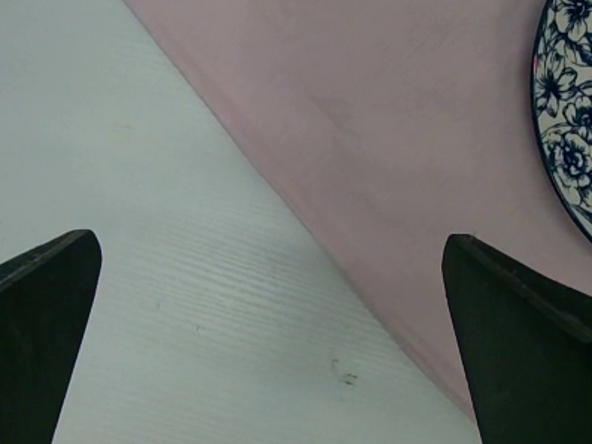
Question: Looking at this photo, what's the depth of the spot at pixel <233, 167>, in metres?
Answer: The camera is 0.302m from the spot at pixel <233, 167>.

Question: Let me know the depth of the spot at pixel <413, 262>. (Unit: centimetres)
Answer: Around 29.8cm.

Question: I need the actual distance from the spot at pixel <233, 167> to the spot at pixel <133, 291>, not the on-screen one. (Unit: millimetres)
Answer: That's roughly 87mm.

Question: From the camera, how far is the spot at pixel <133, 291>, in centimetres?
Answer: I'd say 31.7cm.

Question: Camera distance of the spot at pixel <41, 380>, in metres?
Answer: That's 0.119m.

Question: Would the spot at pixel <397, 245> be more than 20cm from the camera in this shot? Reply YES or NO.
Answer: YES

